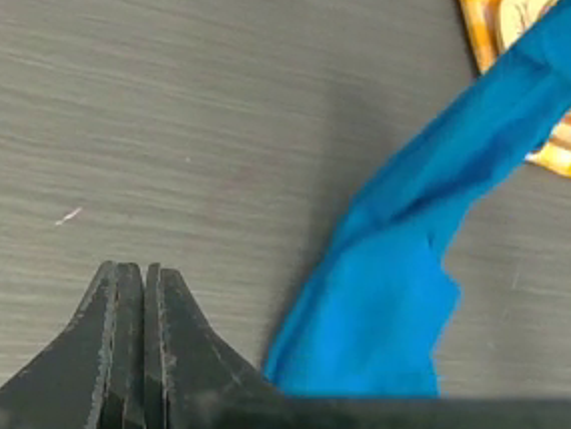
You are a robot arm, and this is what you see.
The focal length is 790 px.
Please report the distance between the lens and the point at [517, 227]. I need it in cm.
about 79.2 cm
the depth at the point at [131, 175]? I need it in cm.
about 57.1 cm
At what distance from the camera does the point at [557, 333] appear? I need it in cm.
about 77.5 cm
Tell me the distance from the viewpoint to the point at [389, 371]. I need it in cm.
about 60.1 cm
